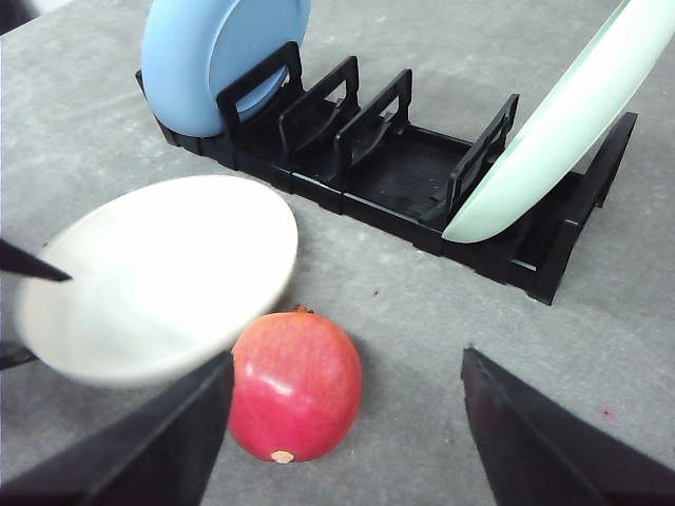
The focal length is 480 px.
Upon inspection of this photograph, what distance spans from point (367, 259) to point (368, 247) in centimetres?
1.3

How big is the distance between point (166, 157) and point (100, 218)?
0.108m

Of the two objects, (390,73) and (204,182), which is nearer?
(204,182)

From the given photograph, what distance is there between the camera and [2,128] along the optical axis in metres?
0.555

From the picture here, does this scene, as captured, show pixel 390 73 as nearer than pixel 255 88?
No

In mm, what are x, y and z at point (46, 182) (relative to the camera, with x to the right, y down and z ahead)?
(-298, -68, 477)

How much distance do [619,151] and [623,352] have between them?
125mm

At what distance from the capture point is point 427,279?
349 mm

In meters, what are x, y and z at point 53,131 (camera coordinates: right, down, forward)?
(-0.329, -0.135, 0.537)

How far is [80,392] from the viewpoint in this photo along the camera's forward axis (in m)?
0.323

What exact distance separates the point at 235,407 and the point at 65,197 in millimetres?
331

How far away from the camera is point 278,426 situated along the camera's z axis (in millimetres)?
233

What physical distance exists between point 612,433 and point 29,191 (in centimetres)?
52.9

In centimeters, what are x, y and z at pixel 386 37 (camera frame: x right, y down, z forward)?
(4.9, -26.5, 59.2)

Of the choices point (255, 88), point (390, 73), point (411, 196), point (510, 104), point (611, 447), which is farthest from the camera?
point (390, 73)

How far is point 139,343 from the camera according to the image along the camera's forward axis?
1.121 feet

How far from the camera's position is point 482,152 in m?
0.340

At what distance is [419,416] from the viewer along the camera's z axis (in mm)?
285

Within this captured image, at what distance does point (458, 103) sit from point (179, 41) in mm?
273

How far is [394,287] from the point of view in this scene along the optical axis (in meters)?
0.348

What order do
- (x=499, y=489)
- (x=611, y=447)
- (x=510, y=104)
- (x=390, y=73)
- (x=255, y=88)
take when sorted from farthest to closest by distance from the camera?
1. (x=390, y=73)
2. (x=255, y=88)
3. (x=510, y=104)
4. (x=499, y=489)
5. (x=611, y=447)

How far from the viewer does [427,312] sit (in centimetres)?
33.0
